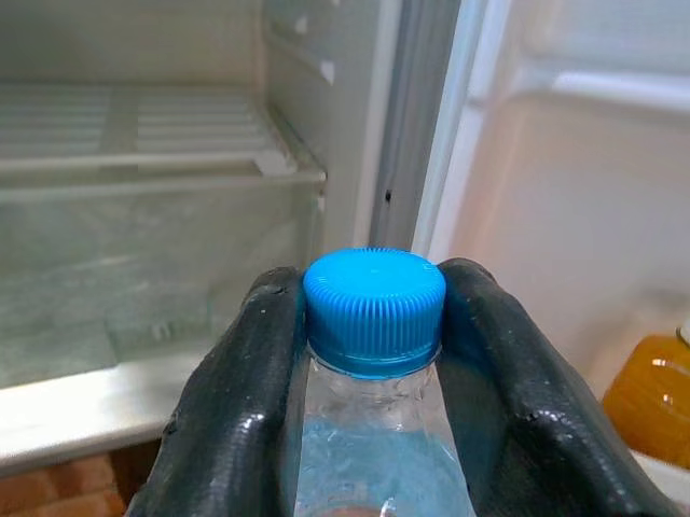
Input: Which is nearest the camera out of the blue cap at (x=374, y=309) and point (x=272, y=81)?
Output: Out of the blue cap at (x=374, y=309) and point (x=272, y=81), closest to the camera is the blue cap at (x=374, y=309).
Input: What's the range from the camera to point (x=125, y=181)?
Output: From where the picture was taken, point (x=125, y=181) is about 15.2 inches away.
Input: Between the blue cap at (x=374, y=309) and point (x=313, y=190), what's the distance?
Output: The estimated distance from point (x=313, y=190) to the blue cap at (x=374, y=309) is 15.2 inches.
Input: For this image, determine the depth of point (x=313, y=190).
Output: Along the camera's viewing axis, point (x=313, y=190) is 17.9 inches out.
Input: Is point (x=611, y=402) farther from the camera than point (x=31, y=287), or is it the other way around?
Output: Of point (x=611, y=402) and point (x=31, y=287), the one sitting further away is point (x=31, y=287).
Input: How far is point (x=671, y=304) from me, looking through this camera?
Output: In this image, the depth of point (x=671, y=304) is roughly 11.3 inches.
